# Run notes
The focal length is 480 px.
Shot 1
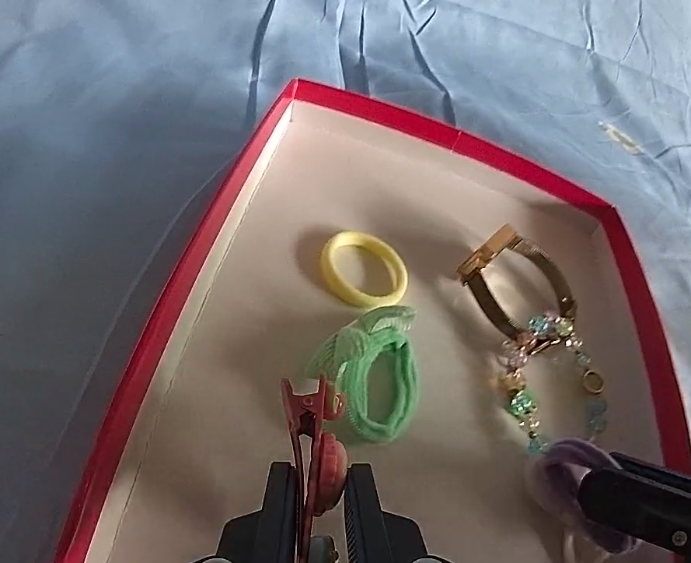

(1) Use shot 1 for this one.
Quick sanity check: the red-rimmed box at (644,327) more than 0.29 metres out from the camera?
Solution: No
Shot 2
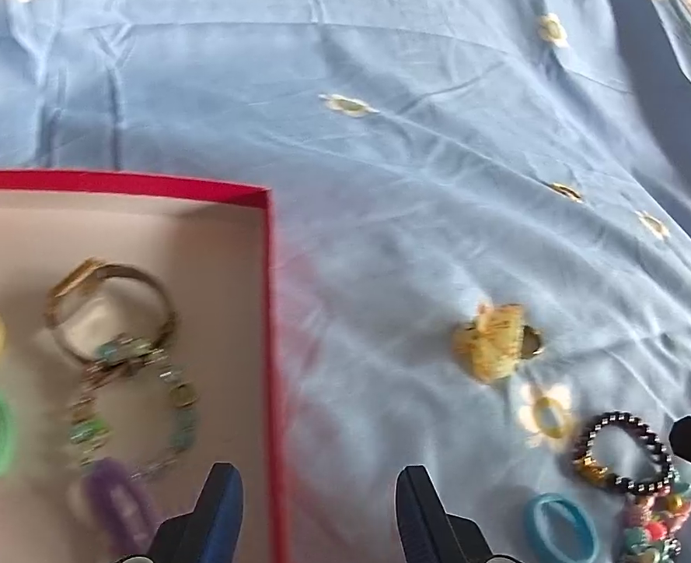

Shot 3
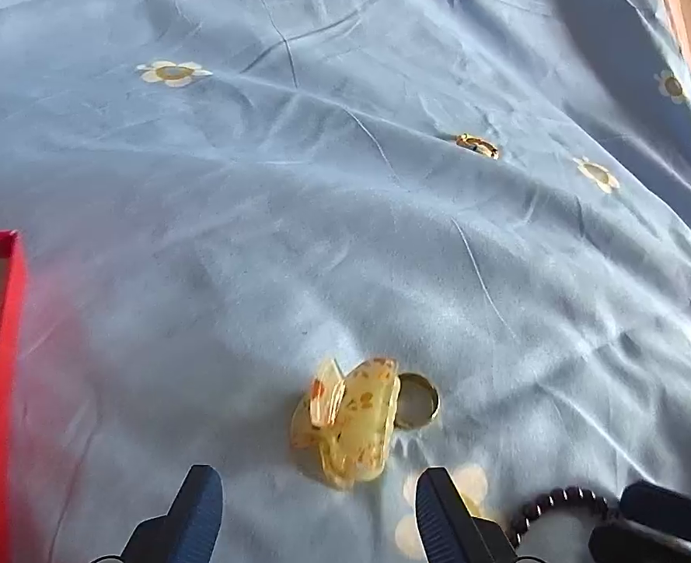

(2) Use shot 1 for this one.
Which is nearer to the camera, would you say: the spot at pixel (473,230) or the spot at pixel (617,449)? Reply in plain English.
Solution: The spot at pixel (617,449) is the nearer one.
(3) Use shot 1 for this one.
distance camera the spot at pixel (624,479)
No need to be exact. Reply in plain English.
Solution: Around 0.12 metres.
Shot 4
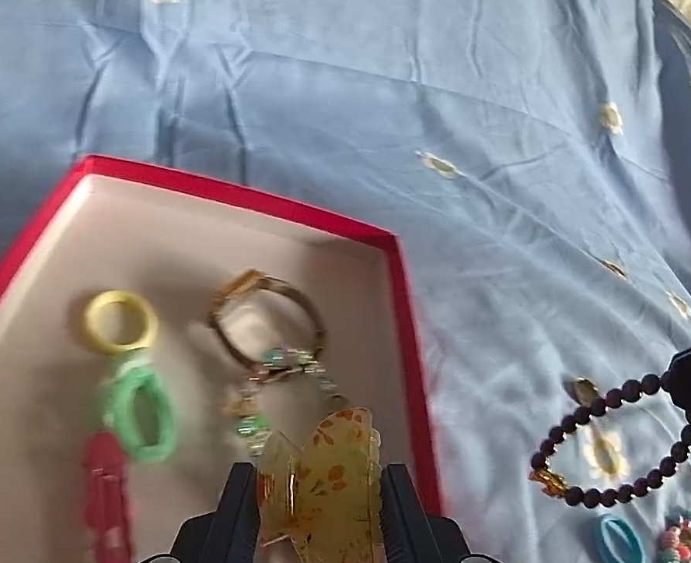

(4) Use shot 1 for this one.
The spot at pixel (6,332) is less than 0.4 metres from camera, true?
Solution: Yes
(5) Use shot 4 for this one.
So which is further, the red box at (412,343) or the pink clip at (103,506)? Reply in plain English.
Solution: That would be the red box.
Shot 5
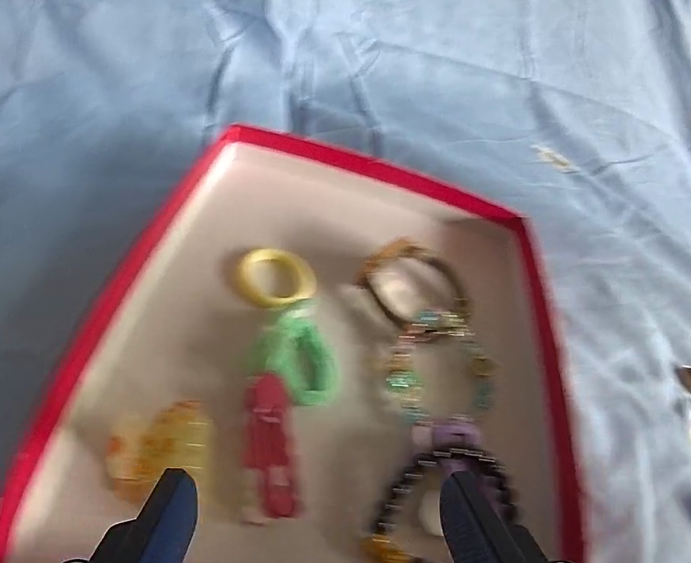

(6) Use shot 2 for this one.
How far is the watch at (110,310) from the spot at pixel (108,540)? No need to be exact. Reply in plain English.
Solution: That's roughly 0.12 metres.
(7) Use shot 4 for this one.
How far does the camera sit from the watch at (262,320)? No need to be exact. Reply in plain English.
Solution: Approximately 0.26 metres.
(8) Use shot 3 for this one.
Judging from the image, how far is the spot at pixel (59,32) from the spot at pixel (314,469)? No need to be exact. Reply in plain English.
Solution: Around 0.34 metres.
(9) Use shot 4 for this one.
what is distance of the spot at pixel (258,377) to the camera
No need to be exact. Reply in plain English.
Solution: 0.22 metres.
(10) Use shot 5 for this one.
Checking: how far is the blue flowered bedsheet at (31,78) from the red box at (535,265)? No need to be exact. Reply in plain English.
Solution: My estimate is 0.46 metres.
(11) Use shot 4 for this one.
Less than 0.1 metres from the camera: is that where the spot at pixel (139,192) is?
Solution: No
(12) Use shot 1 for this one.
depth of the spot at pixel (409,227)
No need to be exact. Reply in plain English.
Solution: About 0.23 metres.
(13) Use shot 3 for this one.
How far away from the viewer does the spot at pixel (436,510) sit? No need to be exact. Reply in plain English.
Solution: Roughly 0.10 metres from the viewpoint.
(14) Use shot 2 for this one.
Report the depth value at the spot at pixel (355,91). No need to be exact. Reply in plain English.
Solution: That's 0.43 metres.
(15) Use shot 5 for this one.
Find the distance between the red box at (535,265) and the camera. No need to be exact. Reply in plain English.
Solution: Estimated at 0.28 metres.
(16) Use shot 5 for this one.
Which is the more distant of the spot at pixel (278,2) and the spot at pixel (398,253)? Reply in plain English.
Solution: Probably the spot at pixel (278,2).
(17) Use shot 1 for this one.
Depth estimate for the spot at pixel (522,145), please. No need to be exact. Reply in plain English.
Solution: 0.31 metres, roughly.
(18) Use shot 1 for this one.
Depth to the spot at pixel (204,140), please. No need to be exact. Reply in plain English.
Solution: 0.26 metres from the camera.
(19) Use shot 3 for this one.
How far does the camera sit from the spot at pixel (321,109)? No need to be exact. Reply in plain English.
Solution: It's roughly 0.28 metres from the lens.
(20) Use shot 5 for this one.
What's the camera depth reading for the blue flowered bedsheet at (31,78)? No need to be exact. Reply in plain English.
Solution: The blue flowered bedsheet at (31,78) sits about 0.36 metres away.
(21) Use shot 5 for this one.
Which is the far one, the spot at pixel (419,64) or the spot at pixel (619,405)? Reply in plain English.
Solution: I'd go with the spot at pixel (419,64).
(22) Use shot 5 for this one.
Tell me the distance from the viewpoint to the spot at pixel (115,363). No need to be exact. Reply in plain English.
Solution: Somewhere near 0.19 metres.
